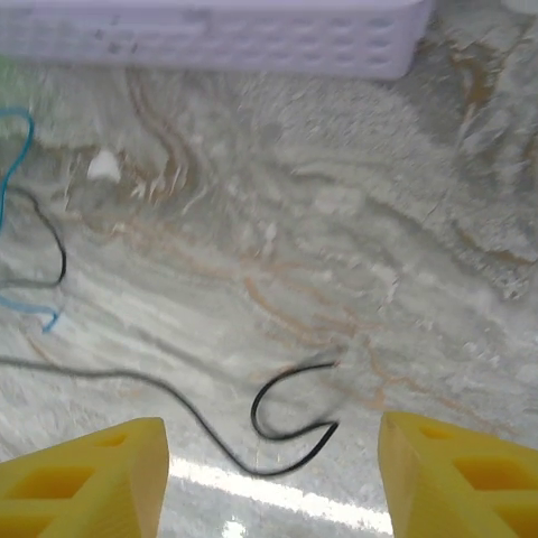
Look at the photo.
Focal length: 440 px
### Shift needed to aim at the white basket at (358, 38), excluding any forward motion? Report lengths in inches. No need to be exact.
1 in to the right, 3 in up.

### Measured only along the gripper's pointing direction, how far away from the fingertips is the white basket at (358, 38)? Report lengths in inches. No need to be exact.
Roughly 5 in.

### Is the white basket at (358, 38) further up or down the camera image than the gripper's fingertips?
Up.

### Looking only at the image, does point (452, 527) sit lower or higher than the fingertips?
Lower.

